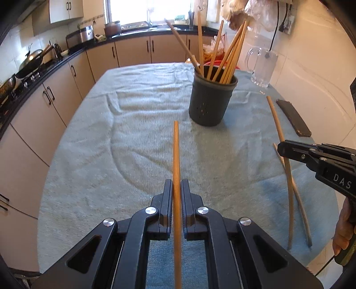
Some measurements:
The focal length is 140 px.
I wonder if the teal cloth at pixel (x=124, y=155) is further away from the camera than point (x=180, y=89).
No
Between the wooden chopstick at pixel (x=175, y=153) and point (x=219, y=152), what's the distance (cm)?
That's roughly 11.7 centimeters.
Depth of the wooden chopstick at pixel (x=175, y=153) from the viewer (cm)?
Close to 13.8 centimeters.
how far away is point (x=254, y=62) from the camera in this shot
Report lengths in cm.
40.2 centimeters.
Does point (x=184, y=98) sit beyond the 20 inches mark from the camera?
No
